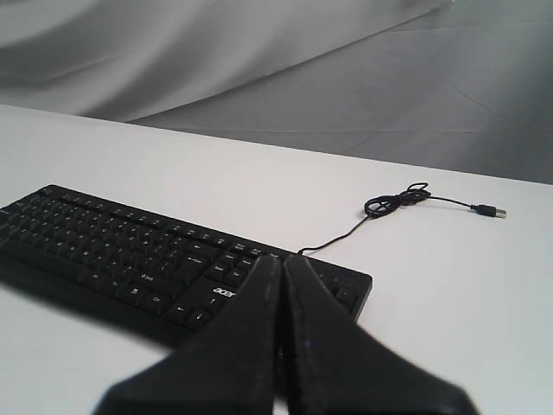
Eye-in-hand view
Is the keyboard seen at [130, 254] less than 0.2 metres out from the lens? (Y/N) N
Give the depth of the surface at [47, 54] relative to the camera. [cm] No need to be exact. 134 centimetres
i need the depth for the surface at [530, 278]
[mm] 433 millimetres
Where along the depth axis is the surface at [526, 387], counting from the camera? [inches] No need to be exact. 13 inches
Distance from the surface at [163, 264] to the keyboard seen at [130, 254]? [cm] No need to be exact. 4 centimetres
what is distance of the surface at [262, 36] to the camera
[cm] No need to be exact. 111 centimetres
